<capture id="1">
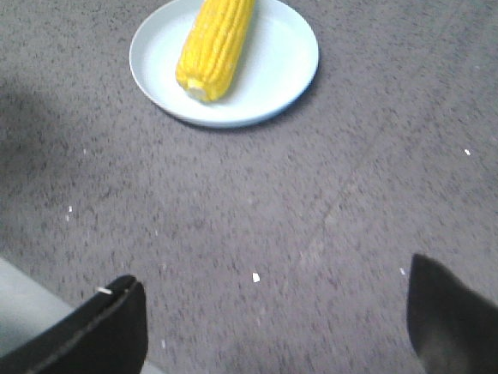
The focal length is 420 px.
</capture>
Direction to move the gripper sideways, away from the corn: right.
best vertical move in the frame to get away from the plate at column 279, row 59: down
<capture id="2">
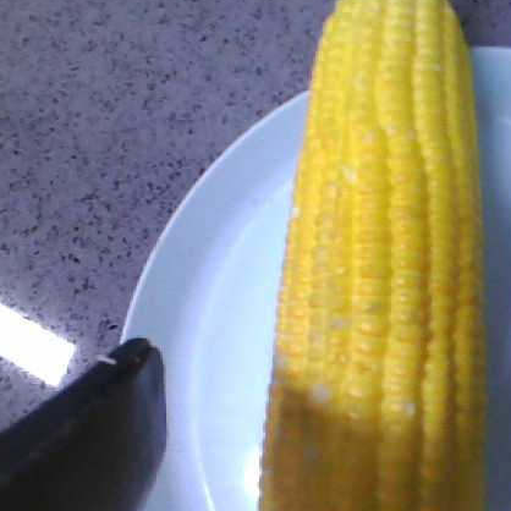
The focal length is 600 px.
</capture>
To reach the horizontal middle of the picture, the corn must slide left.
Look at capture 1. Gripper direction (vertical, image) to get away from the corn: down.
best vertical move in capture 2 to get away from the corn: down
